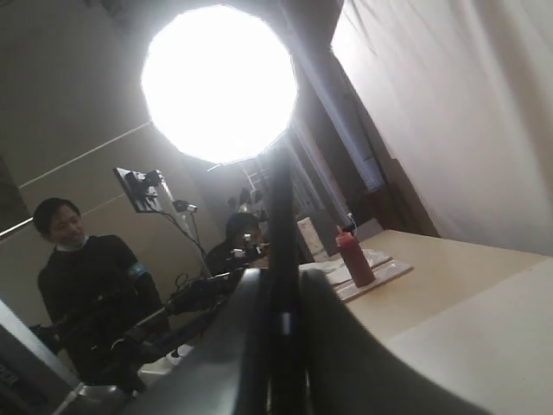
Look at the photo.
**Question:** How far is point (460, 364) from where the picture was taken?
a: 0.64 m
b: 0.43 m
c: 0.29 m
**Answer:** a

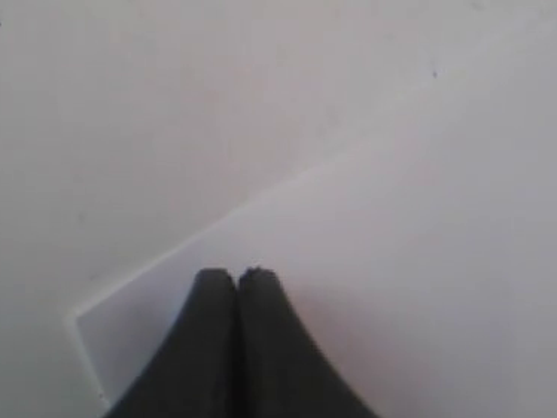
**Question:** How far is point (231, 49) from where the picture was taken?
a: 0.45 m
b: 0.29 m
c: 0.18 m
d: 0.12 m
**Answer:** d

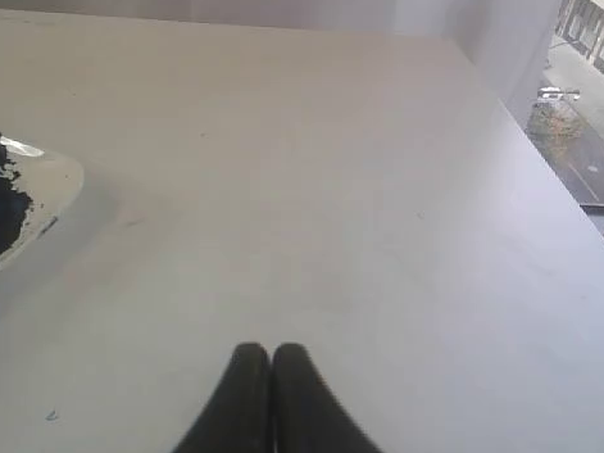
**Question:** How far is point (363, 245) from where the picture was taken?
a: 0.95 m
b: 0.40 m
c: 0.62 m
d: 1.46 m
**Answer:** b

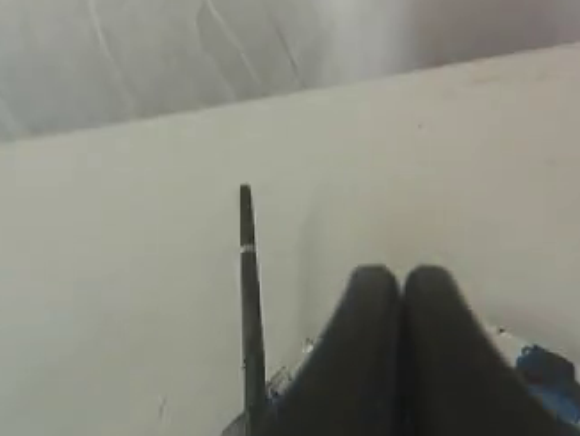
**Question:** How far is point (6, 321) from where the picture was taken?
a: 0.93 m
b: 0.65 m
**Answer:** b

